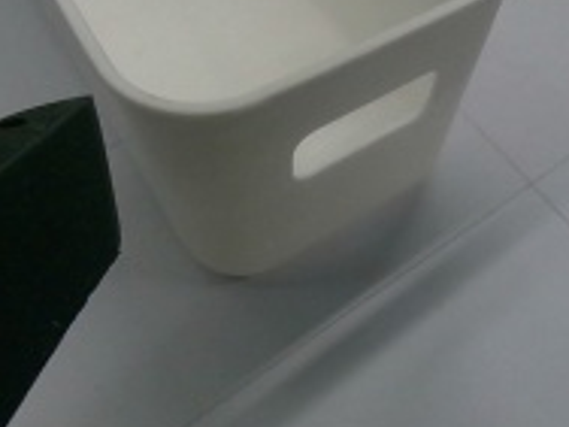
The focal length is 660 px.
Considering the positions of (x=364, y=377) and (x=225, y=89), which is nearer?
(x=364, y=377)

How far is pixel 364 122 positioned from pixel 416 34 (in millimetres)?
99

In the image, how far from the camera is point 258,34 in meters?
0.250

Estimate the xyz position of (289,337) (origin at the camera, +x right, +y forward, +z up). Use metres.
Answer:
(0.002, 0.196, -0.036)

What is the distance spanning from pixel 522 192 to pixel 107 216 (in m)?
0.162

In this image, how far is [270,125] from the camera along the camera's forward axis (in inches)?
5.14

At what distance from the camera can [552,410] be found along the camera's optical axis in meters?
0.182

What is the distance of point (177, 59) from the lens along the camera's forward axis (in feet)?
0.807

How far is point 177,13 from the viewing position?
0.256m

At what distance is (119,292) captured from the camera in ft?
0.674

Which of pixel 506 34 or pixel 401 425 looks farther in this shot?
pixel 506 34

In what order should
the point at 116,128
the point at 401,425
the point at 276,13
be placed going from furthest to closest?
the point at 276,13, the point at 116,128, the point at 401,425

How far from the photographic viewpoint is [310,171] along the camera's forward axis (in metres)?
0.160

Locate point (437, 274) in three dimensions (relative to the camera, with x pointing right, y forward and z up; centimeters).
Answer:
(4.8, 20.3, -1.9)

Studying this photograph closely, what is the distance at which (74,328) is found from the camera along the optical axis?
20.1 cm

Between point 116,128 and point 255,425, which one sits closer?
point 255,425

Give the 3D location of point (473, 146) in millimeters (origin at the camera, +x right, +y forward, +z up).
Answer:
(67, 225, 24)

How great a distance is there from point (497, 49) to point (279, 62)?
0.279ft

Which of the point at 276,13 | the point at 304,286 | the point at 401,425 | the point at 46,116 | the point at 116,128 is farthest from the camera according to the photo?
the point at 276,13

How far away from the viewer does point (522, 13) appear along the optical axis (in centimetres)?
25.4

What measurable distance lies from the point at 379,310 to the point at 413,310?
0.033 ft

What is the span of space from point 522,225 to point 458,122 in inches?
1.78
